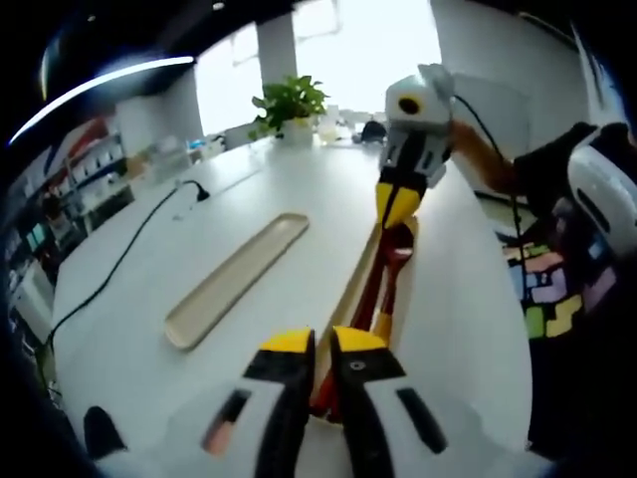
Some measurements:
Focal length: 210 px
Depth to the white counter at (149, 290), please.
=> 200mm, roughly.
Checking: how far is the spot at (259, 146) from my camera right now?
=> Somewhere near 1060mm.
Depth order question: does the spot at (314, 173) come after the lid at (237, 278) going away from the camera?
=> Yep.
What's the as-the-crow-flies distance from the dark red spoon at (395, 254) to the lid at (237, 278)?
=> About 175mm apart.
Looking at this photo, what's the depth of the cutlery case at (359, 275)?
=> Approximately 201mm.
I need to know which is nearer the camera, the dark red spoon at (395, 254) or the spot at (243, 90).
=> Pretty sure it's the dark red spoon at (395, 254).
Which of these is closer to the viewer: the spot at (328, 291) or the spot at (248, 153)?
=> The spot at (328, 291) sits closer.
